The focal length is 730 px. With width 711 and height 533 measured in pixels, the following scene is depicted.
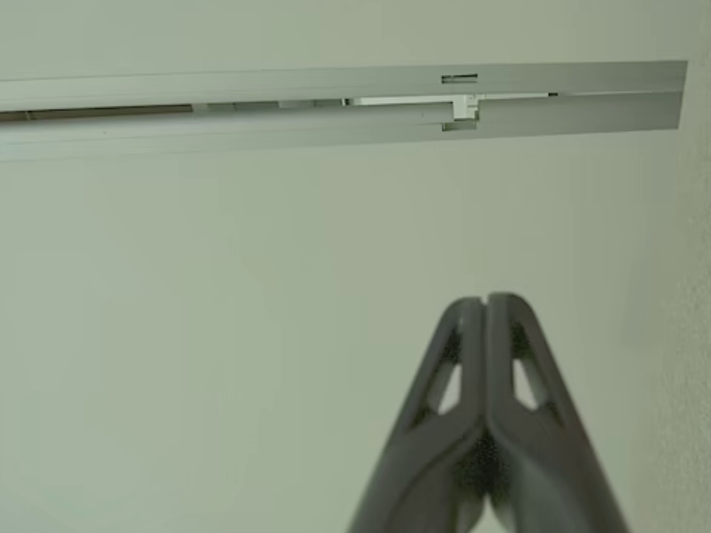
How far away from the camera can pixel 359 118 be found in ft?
2.457

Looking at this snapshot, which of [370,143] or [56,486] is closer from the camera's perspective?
[370,143]

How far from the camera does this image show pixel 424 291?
86.1 centimetres

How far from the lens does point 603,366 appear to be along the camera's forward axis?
2.965 ft

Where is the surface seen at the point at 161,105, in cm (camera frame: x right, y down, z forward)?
(-19.4, -16.5, 77.9)

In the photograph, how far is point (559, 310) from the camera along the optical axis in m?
0.853

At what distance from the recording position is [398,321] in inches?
35.08

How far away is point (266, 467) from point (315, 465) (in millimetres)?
68

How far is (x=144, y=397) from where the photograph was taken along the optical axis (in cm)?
99.9

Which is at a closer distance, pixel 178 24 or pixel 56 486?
pixel 178 24

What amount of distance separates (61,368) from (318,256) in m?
0.378

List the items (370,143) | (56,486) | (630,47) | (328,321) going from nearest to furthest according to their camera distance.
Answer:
(630,47)
(370,143)
(328,321)
(56,486)

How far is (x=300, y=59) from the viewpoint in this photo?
2.344 ft

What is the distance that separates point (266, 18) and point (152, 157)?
20.2 cm

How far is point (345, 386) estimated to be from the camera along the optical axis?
958 millimetres

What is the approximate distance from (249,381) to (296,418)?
0.085 m

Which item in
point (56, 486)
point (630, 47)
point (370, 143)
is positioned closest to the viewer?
point (630, 47)

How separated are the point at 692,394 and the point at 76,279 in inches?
28.86

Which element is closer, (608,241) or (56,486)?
(608,241)

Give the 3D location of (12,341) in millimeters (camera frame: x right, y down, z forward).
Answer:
(-416, 93, 963)

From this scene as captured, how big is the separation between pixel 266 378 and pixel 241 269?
0.168 meters

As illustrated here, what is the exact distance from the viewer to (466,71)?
2.293ft

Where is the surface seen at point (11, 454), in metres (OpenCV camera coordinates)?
(-0.470, 0.260, 1.083)
